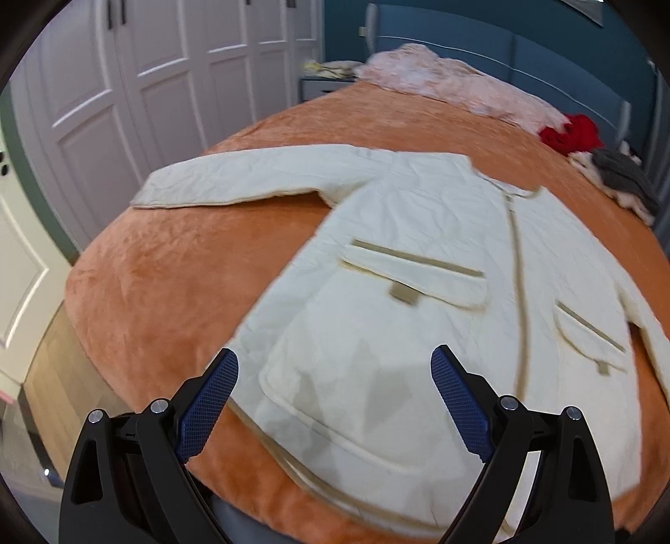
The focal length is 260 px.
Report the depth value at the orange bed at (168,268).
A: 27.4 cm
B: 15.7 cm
A
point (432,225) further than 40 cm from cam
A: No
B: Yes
A
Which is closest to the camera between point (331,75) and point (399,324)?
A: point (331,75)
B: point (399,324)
B
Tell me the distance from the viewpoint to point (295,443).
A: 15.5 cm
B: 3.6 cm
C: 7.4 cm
A
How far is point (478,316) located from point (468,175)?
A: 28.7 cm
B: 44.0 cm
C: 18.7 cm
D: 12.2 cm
A
